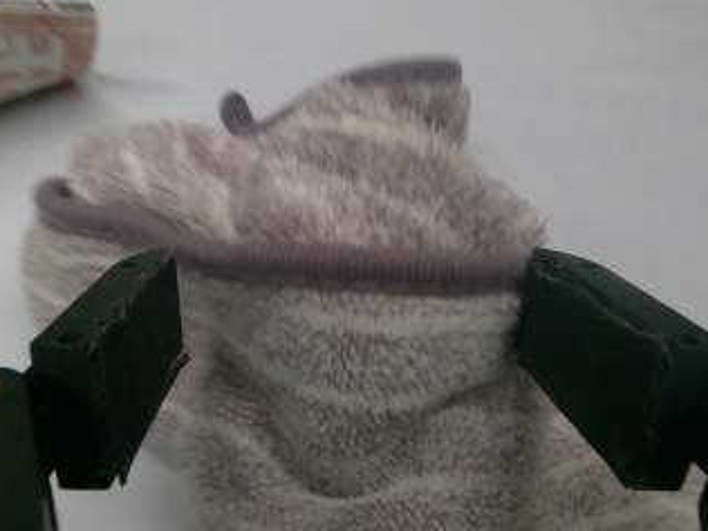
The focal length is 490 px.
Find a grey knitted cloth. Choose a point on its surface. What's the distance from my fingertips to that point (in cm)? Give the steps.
Where the fingertips would meet: at (349, 290), depth ≈ 11.2 cm
Grey knitted cloth: at (359, 415), depth ≈ 9.0 cm
Ahead = object depth − fingertip depth = 9.0 − 11.2 = -2.2 cm
Right of the fingertips ≈ 0.0 cm
Down from the fingertips ≈ 2.2 cm
Total distance = √(ahead² + right² + down²) = √((-2.2)² + 0.0² + 2.2²) = 3.1 cm
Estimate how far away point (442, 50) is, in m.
0.228
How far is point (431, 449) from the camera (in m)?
0.093
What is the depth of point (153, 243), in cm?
10.1
